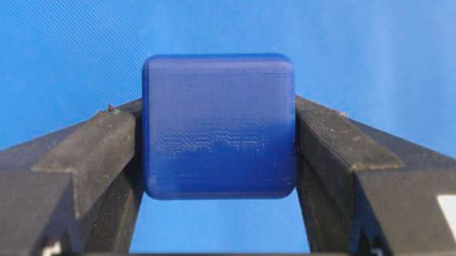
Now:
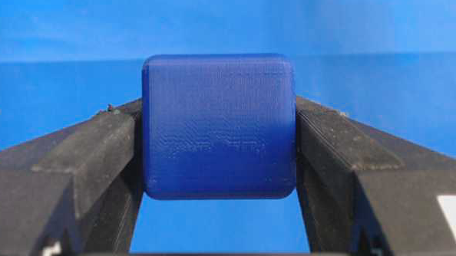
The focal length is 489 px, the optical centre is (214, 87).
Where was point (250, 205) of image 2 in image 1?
[269, 205]
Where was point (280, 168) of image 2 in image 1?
moved
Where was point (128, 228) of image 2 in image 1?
on the gripper
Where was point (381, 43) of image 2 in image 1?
out of view
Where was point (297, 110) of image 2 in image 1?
on the gripper
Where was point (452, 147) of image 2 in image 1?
out of view
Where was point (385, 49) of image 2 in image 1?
out of view
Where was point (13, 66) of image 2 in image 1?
out of view
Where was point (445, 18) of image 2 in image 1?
out of view
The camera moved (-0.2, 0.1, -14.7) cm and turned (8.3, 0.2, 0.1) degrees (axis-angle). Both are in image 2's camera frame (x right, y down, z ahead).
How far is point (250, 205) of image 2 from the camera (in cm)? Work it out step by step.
In image 1: (269, 205)
Lens distortion: small
Corrected for the turn = (269, 205) rotated by (-8.3, -0.2, -0.1) degrees = (270, 283)
Parallax in y = 283 - 205 = 78 px
Pixels from centre = 283 - 87 = 196 px
Depth = (focal length * move down - pixels from centre * move ahead) / parallax = (489 * 0.1 - 196 * (-14.7)) / 78 = (48.9 - (-2881.2)) / 78 = 2930.1 / 78 = 37.6 cm
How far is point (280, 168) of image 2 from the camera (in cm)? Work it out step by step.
In image 1: it moved, so can't triangulate
Depth ~ 13.4 cm
